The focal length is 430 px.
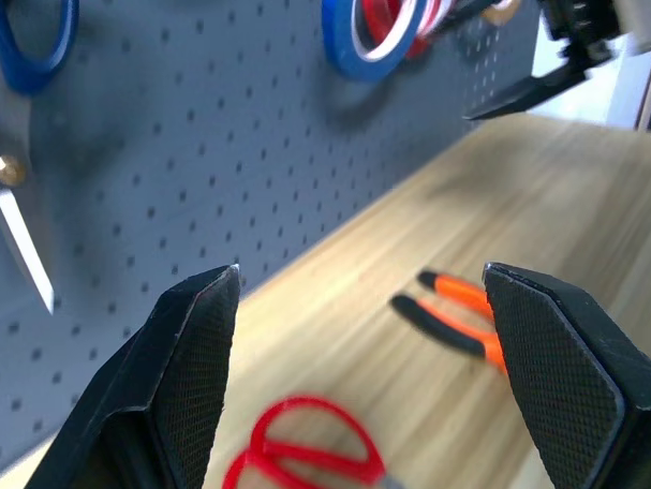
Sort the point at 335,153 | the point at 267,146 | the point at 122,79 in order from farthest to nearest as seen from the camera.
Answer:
the point at 335,153
the point at 267,146
the point at 122,79

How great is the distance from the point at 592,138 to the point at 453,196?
8.59 inches

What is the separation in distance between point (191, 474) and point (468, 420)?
0.229 meters

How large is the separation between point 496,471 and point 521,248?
20.4 centimetres

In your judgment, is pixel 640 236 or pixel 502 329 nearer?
pixel 502 329

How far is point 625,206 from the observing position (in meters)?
0.400

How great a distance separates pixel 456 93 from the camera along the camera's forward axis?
1.735ft

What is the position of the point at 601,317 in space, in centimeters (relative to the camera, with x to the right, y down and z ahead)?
(4.7, 1.3, 7.2)

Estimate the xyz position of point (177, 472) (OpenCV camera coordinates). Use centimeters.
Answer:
(-2.3, 3.6, 6.6)

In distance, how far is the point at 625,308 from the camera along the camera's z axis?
0.308 m

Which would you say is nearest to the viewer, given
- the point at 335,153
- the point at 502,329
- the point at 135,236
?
the point at 502,329

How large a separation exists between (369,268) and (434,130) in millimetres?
238

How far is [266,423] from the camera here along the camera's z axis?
271 millimetres

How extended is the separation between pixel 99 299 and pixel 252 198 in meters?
0.139

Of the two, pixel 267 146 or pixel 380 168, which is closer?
pixel 267 146

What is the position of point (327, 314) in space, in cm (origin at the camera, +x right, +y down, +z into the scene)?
(0.2, 5.7, 34.4)

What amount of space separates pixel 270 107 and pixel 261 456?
24.7 centimetres

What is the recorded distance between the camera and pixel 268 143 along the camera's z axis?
343mm

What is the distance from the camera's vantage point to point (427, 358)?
0.979ft

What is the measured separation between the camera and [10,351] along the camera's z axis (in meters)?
0.260

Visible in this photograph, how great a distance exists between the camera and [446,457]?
0.243m

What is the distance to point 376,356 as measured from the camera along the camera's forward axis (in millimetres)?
305
